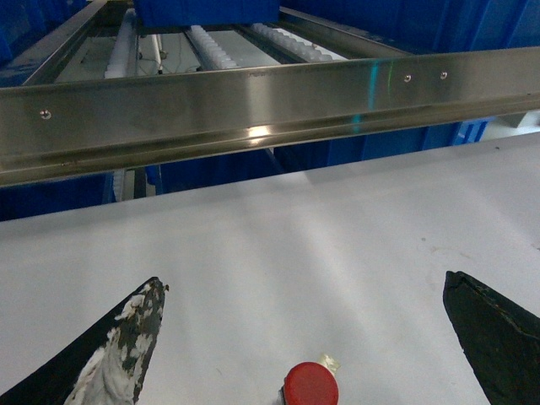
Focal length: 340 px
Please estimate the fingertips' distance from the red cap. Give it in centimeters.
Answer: around 16.5 cm
